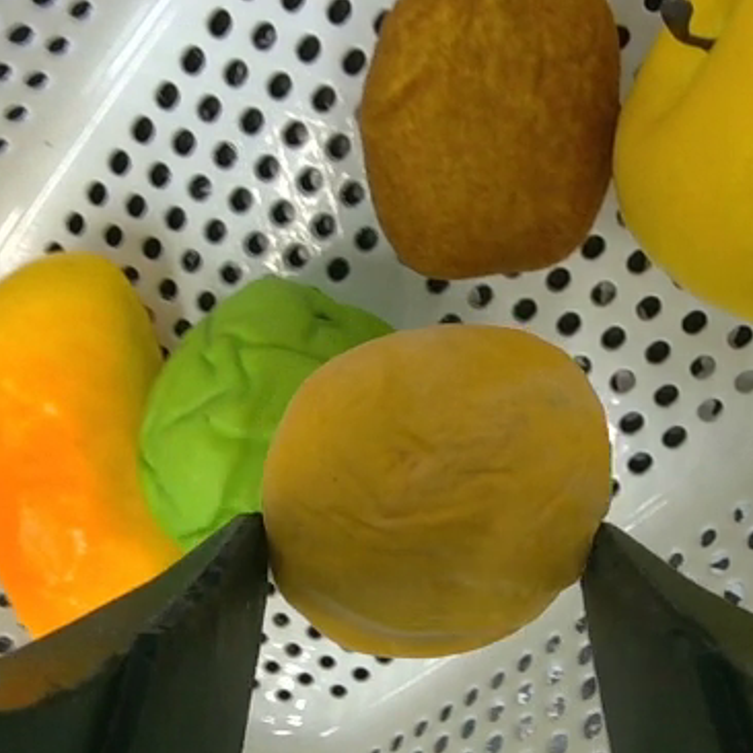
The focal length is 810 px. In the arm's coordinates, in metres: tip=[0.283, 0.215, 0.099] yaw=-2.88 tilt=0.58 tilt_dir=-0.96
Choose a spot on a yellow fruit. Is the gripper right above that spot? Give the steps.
Yellow fruit: at (439, 468)
Spot straight below the gripper: (426, 541)
Gap right in the image ≈ 0.007 m
Gap up in the image ≈ 0.022 m
Image right, in the arm's axes = (cos(yaw), sin(yaw)) = (cos(-2.88), sin(-2.88)) = (-0.966, -0.259)
Image up, in the arm's axes = (-sin(yaw), cos(yaw)) = (0.259, -0.966)
Move = gap right × image right + gap up × image up = 0.007 × (-0.966, -0.259) + 0.022 × (0.259, -0.966) = (-0.001, -0.023) m
New position = tip + move = (0.283, 0.215) + (-0.001, -0.023) = (0.282, 0.192) m
Distance to move = √((-0.001)² + (-0.023)²) = 0.023 m
Lined up (within 0.02 m)? 0.023 ≥ 0.02, so no
